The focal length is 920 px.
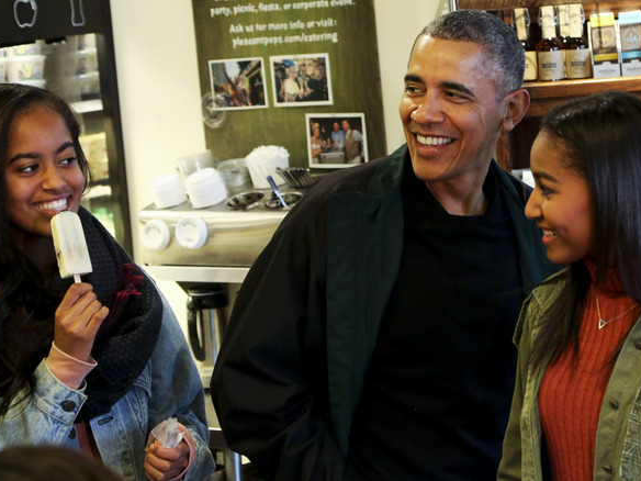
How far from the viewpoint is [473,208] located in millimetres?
2020

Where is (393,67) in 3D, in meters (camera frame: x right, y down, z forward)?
(0.30, -0.72, 3.81)

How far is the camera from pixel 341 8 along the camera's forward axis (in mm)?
3826

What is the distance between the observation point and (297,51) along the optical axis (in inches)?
154

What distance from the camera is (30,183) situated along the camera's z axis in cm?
185

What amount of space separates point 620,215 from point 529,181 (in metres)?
1.67

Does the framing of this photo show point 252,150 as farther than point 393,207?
Yes

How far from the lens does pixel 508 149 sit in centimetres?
310

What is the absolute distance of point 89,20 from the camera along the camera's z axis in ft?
13.2

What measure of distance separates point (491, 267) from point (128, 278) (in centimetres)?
81

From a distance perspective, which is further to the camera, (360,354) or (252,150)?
(252,150)

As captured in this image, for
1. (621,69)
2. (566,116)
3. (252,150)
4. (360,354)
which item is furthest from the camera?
(252,150)

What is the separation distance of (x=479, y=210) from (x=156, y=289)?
75cm

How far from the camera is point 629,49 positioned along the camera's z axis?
3.02 m

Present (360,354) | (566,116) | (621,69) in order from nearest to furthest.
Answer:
(566,116) < (360,354) < (621,69)

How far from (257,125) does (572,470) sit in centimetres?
269

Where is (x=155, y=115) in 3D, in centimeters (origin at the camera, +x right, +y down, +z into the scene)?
(-74, -56, 413)

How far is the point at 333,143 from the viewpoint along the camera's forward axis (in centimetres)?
390

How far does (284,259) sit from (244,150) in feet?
7.29

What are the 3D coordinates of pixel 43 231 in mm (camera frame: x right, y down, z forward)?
(-562, -19, 1890)

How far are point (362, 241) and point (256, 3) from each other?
2.30 m

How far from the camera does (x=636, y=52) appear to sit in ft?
9.90

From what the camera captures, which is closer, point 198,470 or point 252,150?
point 198,470
